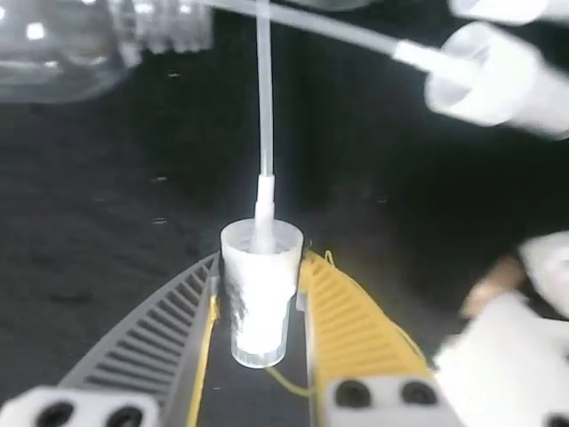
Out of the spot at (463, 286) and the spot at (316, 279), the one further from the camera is the spot at (463, 286).
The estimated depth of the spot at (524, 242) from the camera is 14.6cm.
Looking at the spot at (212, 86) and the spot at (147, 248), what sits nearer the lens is the spot at (212, 86).
